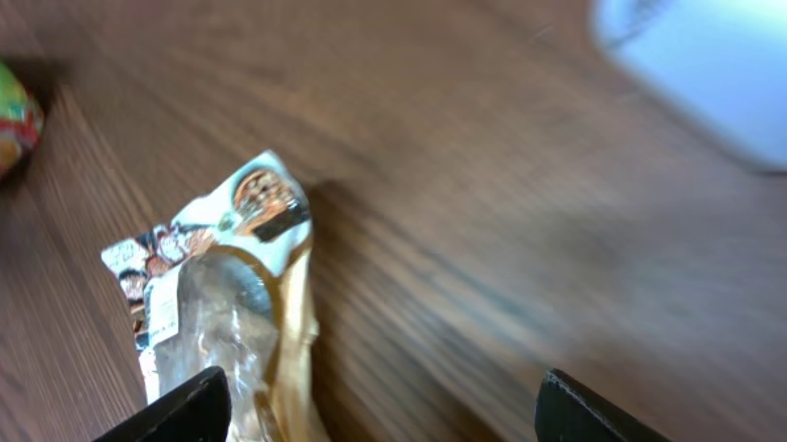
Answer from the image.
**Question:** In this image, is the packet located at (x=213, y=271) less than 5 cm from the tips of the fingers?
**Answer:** no

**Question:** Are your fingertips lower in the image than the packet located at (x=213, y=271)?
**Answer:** yes

